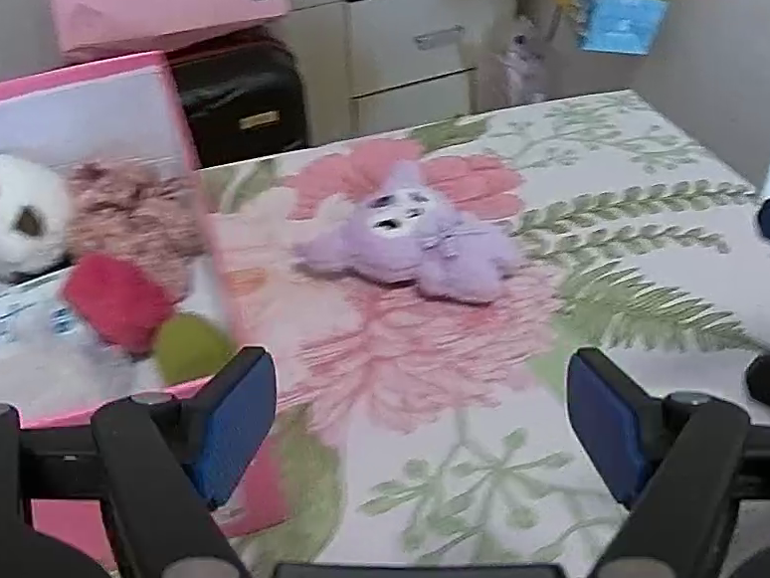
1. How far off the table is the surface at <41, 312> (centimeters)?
2.6 centimeters.
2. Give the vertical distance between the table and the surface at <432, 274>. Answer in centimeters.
2.1 centimeters.
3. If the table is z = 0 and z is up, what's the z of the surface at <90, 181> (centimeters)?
5.9 centimeters.
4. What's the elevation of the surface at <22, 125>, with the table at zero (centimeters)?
8.2 centimeters.
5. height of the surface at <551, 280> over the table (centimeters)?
0.0 centimeters.
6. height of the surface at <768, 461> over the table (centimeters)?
21.8 centimeters.
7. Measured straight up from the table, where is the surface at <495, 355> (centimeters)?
0.0 centimeters.
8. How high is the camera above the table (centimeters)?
30.0 centimeters.
